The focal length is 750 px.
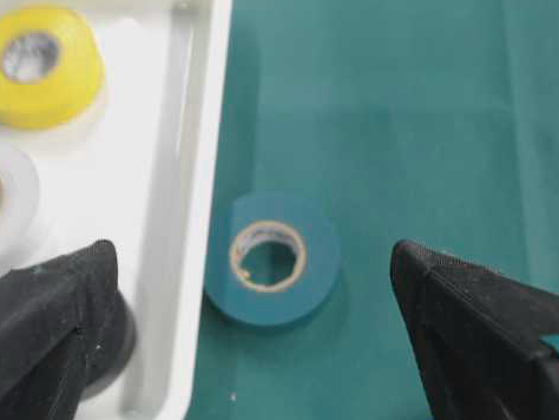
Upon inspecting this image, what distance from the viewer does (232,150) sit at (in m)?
0.412

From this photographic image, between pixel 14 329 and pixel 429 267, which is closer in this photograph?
pixel 14 329

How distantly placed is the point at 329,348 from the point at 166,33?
0.208 metres

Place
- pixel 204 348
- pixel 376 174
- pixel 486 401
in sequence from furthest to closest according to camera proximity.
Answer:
pixel 376 174
pixel 204 348
pixel 486 401

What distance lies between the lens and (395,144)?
410mm

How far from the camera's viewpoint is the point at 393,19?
443mm

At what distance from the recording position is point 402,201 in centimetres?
39.6

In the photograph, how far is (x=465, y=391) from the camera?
0.441ft

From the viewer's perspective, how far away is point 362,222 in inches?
15.43

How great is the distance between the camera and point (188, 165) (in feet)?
1.239

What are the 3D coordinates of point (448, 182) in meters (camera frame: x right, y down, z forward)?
(0.089, -0.015, 0.399)

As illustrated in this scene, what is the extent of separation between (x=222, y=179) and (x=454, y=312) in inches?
11.25

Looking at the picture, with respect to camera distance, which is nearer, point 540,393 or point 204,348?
point 540,393

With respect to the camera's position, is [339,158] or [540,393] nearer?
[540,393]

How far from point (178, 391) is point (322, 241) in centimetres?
10.3

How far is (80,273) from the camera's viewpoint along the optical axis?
137 mm

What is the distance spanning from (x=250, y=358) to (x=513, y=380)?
26.7cm

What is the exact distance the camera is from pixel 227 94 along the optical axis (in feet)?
1.398

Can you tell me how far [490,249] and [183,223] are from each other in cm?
15.5

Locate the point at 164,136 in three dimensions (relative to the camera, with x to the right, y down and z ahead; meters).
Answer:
(-0.064, -0.041, 0.414)

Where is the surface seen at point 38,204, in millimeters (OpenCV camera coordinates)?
(-122, -3, 377)

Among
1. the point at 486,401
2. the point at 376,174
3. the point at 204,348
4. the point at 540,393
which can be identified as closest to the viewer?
the point at 540,393

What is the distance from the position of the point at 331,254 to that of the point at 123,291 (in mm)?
108
